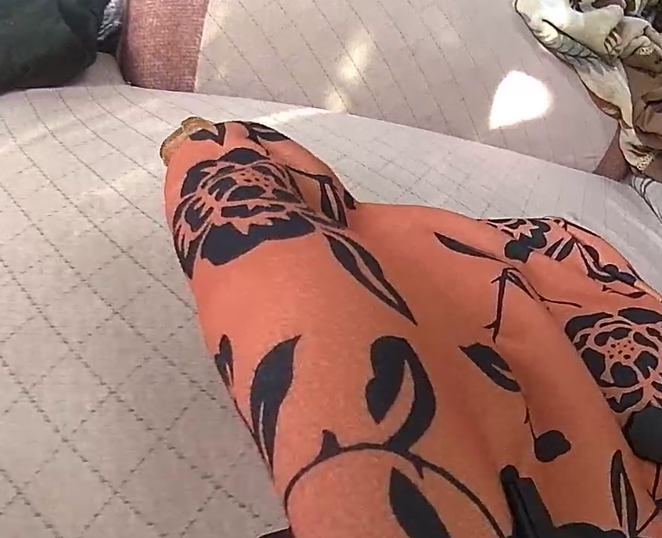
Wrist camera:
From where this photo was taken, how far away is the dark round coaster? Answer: No dark round coaster in this image
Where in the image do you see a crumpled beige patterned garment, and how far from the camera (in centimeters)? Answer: (660, 40), 59 centimetres
